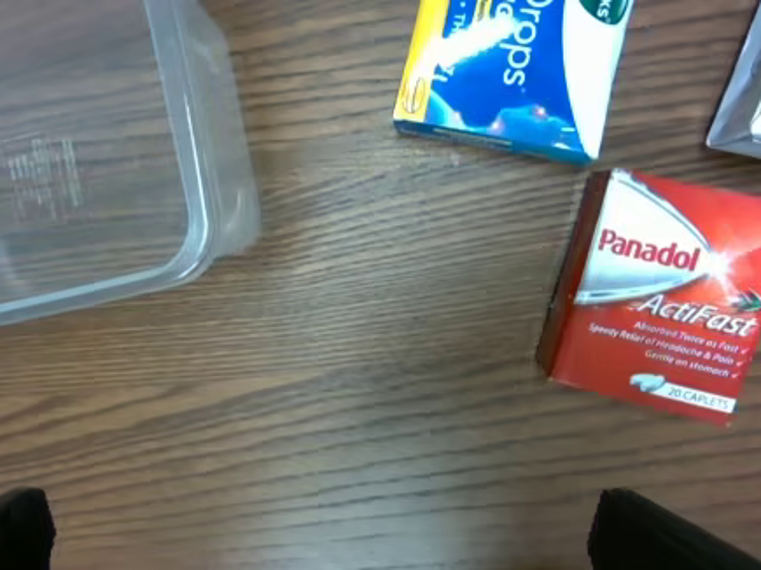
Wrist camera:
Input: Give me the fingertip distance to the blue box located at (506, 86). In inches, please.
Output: around 7.4 inches
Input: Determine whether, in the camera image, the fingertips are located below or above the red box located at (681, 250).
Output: below
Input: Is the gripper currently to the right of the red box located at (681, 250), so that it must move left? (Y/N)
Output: N
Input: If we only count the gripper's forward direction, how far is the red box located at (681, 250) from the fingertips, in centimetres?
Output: around 13.3 centimetres
